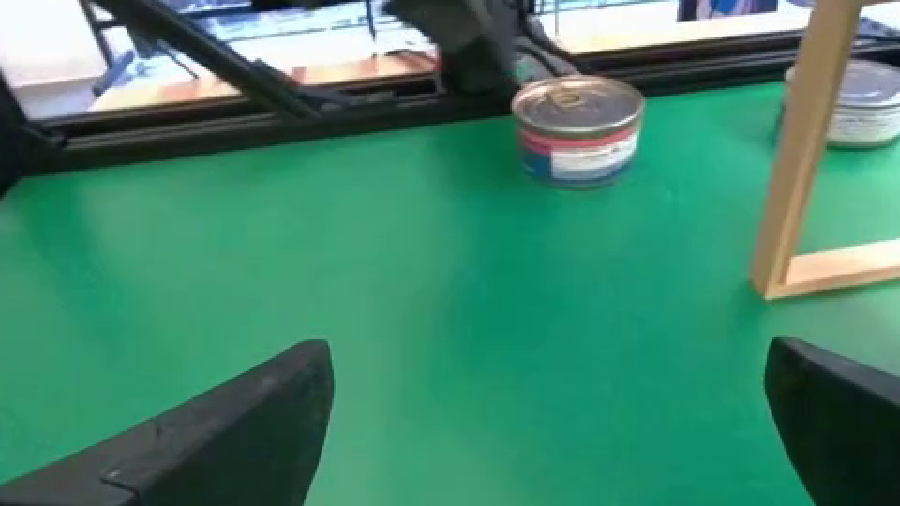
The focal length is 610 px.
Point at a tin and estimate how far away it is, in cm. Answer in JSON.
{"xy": [576, 111], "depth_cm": 39.2}
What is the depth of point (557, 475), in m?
0.24
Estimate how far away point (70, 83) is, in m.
2.94
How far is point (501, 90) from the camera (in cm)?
49.2
